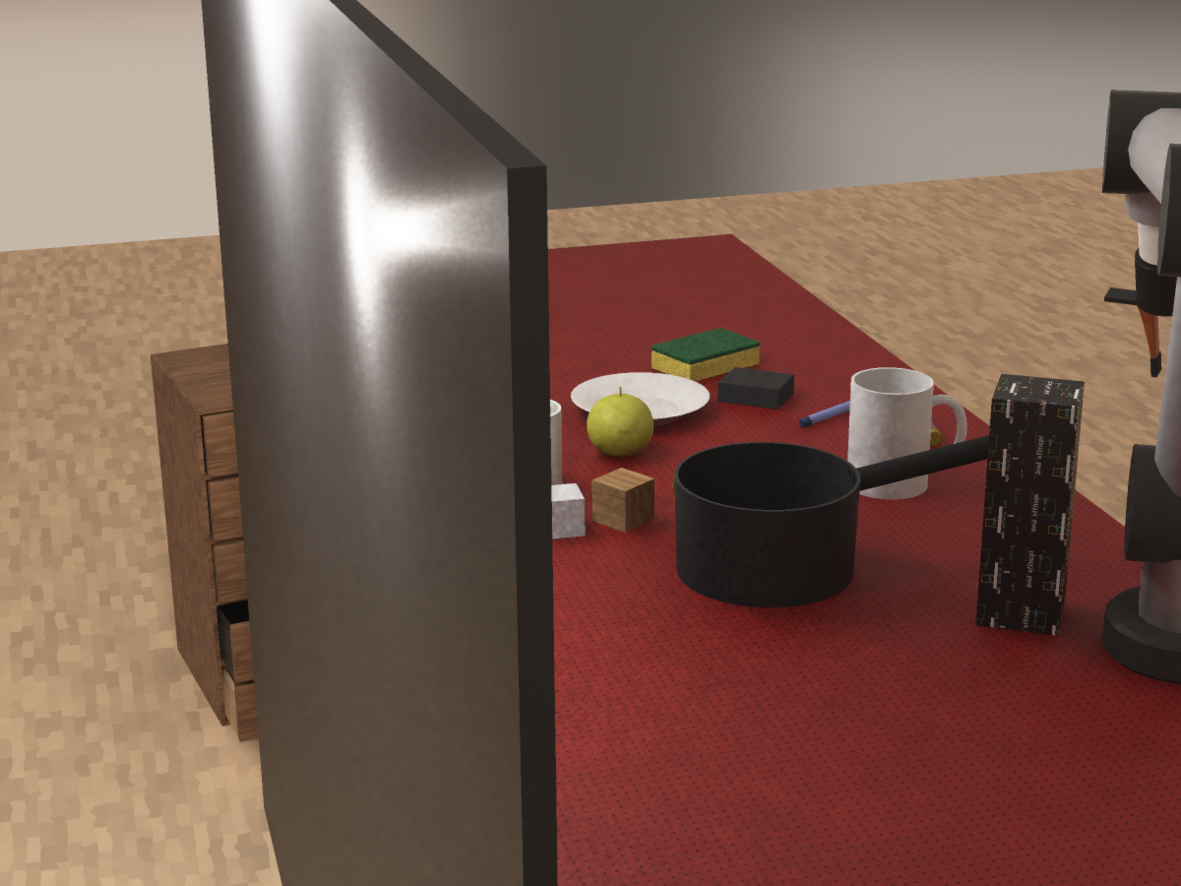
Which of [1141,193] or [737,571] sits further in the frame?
[1141,193]

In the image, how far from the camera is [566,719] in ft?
5.132

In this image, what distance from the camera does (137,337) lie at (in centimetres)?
533.8

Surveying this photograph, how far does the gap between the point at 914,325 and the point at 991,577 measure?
3.759 m

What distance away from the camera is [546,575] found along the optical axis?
103.8 centimetres

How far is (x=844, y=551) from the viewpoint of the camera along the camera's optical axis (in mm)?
1768

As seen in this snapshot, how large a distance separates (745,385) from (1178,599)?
723 millimetres

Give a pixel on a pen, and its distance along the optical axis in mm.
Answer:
(825, 414), 2191 mm

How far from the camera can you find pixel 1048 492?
5.417 ft

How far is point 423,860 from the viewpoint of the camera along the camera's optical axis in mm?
1466

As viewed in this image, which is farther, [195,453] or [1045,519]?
[195,453]

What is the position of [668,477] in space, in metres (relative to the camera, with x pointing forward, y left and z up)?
(2.040, -0.082, -0.036)

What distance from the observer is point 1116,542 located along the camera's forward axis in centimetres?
187.8

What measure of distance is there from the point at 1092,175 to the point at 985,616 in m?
5.613

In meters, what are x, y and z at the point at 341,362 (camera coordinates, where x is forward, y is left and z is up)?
(1.622, 0.206, 0.067)

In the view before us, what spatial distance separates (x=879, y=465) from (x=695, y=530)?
18.7 cm

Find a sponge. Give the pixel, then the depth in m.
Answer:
(705, 354), 2.322 m

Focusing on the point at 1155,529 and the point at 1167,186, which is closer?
the point at 1167,186

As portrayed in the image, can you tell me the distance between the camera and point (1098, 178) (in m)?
6.971
